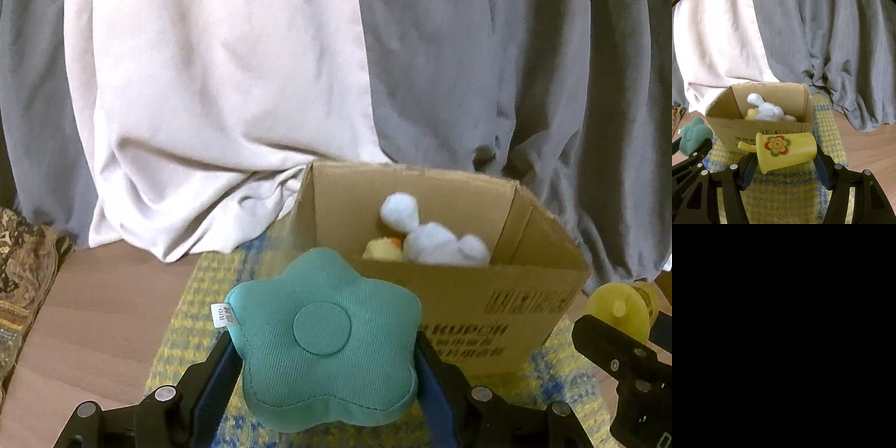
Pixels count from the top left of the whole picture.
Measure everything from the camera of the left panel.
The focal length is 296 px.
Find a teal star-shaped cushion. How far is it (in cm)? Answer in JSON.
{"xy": [326, 343], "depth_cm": 9.9}
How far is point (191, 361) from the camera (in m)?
0.276
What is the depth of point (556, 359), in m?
0.257
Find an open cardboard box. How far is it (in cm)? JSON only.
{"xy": [470, 309], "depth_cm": 18.4}
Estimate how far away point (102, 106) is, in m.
0.238
